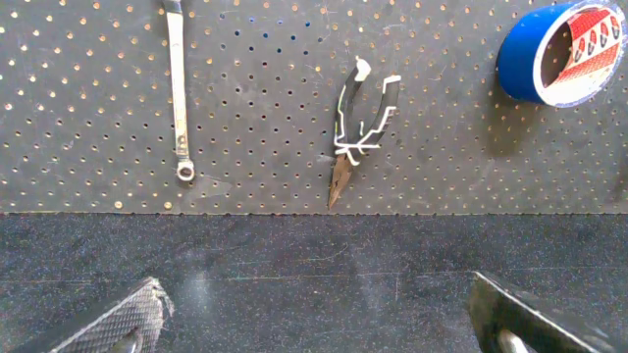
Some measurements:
Measured only along the gripper's pointing direction, how far away from the fingertips is the wrench at (177, 88) in centimeters?
22.9
Tell me the sideways distance I'd have to cover to line up with the wrench at (177, 88). (Unit: centimeters) Count left as positive.
13.9
How much up-down offset separates the wrench at (177, 88) from the TCP's approach line in the tool frame in centimeters? Positive means up.
1.5
